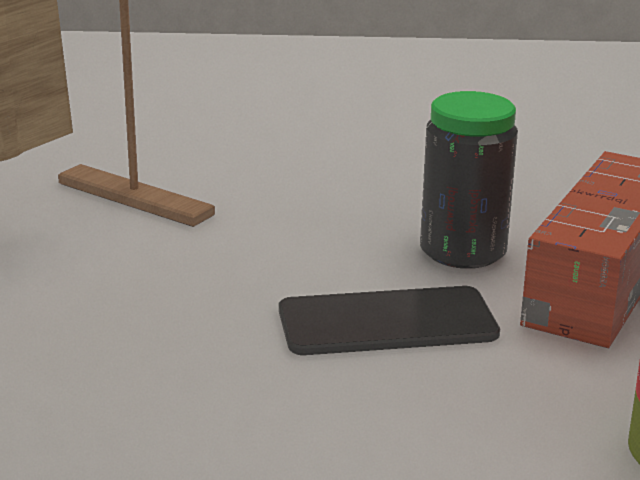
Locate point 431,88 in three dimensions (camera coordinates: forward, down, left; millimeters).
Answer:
(1411, -171, -126)

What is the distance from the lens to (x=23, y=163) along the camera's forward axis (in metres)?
1.200

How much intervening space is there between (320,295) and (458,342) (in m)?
0.116

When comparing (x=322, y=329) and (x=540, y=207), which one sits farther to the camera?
(x=540, y=207)

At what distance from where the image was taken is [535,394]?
850mm

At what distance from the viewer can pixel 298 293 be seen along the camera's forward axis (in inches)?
38.35

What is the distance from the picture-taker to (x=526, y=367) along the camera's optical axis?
0.881m

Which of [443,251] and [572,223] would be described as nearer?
[572,223]

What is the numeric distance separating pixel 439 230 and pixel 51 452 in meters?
0.372

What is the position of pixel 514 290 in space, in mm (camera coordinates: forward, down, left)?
(984, 40, -153)

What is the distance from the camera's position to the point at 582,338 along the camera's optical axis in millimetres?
912

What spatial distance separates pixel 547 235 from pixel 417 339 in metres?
0.121

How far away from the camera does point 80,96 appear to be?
137.1cm

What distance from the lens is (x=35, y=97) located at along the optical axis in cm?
97.1

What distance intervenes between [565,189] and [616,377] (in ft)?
1.066

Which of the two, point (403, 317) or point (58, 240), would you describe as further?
point (58, 240)

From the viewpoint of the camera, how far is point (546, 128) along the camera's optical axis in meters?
1.303
